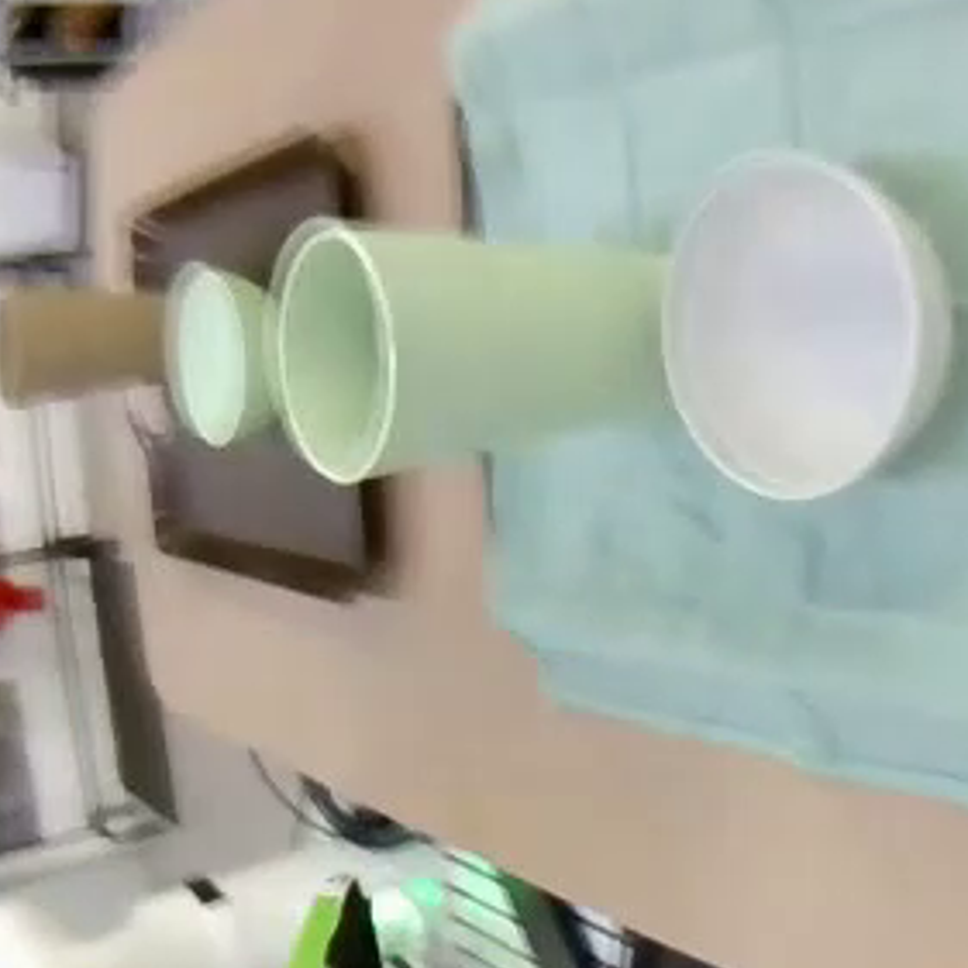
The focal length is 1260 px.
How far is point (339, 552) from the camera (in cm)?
79.3
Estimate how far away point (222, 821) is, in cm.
371.1
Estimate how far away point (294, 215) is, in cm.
76.3
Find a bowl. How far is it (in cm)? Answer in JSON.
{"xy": [804, 301], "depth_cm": 44.1}
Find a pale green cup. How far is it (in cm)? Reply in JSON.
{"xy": [428, 349], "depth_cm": 39.3}
